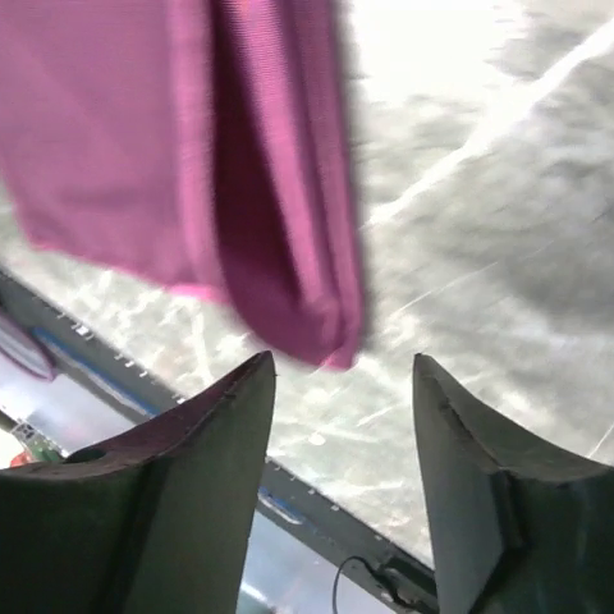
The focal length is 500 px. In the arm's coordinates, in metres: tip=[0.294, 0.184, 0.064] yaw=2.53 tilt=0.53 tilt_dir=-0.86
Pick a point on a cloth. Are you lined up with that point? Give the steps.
Cloth: pixel (163, 137)
Spot straight below the gripper: (415, 271)
Gap right in the picture ≈ -0.114 m
Gap up in the picture ≈ 0.027 m
Picture right, in the arm's axes = (cos(yaw), sin(yaw)) = (cos(2.53), sin(2.53)) = (-0.819, 0.574)
Picture up, in the arm's axes = (-sin(yaw), cos(yaw)) = (-0.574, -0.819)
Move = gap right · picture right + gap up · picture up = -0.114 · (-0.819, 0.574) + 0.027 · (-0.574, -0.819) = (0.078, -0.088) m
Goal = tip + move = (0.294, 0.184) + (0.078, -0.088) = (0.372, 0.096) m
Distance to move = √(0.078² + (-0.088)²) = 0.118 m
Lined up (within 0.02 m)? 0.118 ≥ 0.02, so no
